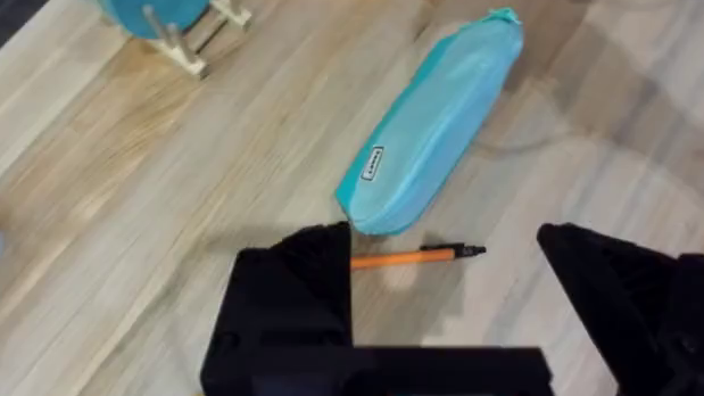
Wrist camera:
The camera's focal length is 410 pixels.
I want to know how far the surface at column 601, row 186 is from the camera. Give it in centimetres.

43.8 centimetres

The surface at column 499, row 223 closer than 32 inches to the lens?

Yep

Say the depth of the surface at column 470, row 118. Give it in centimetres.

35.0 centimetres

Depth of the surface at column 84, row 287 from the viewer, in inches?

14.7 inches

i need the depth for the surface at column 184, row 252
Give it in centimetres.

38.8 centimetres

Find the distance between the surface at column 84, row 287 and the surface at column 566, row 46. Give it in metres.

0.547 metres

